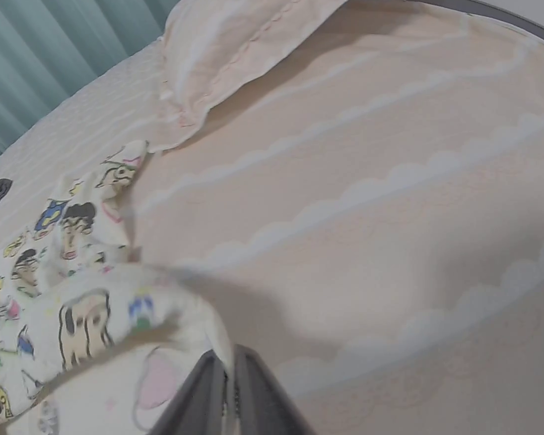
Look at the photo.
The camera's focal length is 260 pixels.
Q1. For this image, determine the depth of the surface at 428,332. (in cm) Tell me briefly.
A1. The surface at 428,332 has a depth from the camera of 9.3 centimetres.

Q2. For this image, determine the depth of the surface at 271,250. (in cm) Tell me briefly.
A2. The surface at 271,250 has a depth from the camera of 13.5 centimetres.

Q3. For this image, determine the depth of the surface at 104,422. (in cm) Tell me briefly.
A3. The surface at 104,422 has a depth from the camera of 8.9 centimetres.

